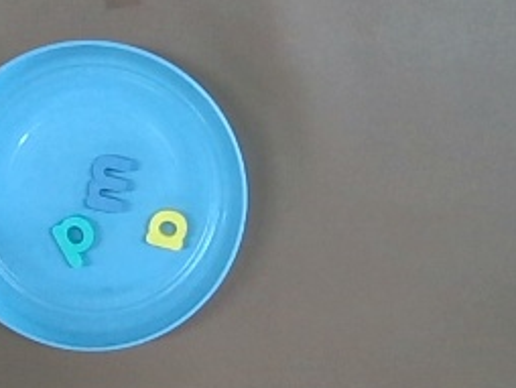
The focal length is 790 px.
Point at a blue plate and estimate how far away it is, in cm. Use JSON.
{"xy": [29, 133], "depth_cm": 51.3}
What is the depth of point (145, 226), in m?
0.518
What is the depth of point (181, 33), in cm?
51.3
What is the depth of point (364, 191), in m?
0.521
